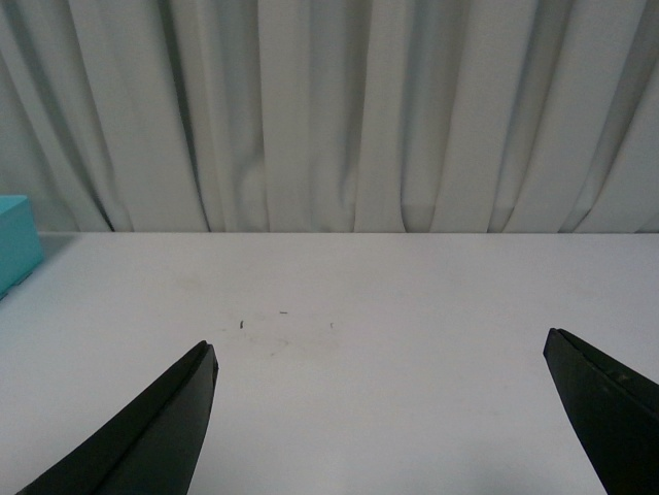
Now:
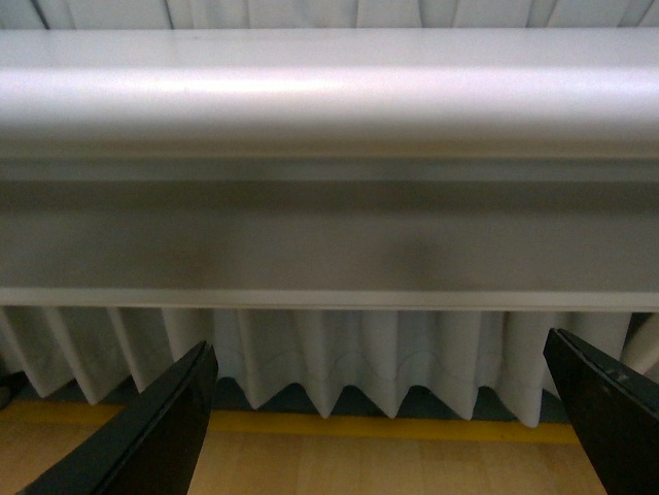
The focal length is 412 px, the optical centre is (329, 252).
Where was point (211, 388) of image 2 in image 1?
on the gripper
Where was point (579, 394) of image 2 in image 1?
on the gripper
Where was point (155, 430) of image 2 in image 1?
on the gripper
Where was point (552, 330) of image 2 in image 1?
on the gripper
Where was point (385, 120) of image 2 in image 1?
moved
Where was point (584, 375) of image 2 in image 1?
on the gripper
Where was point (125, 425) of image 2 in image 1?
on the gripper
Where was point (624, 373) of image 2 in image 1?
on the gripper
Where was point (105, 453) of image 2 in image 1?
on the gripper
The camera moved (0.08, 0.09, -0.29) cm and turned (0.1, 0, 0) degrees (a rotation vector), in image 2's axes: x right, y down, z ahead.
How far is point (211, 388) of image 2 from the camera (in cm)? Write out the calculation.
Match in image 1: it moves with the camera, so can't triangulate
Depth ≈ 9.8 cm
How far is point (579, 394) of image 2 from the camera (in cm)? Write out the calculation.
Match in image 1: it moves with the camera, so can't triangulate
Depth ≈ 8.7 cm
